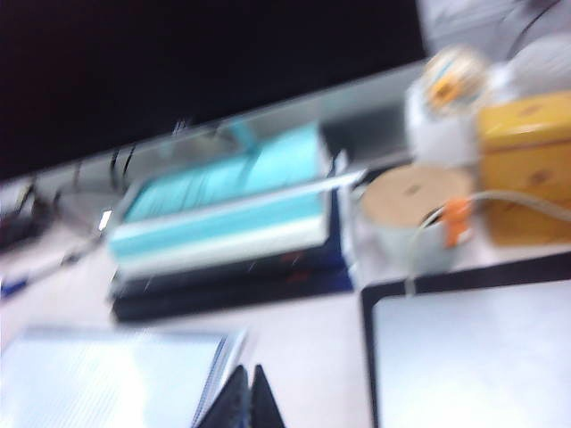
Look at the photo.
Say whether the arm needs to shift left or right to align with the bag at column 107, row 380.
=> left
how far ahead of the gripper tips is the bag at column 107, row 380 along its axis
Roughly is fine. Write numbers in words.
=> eight inches
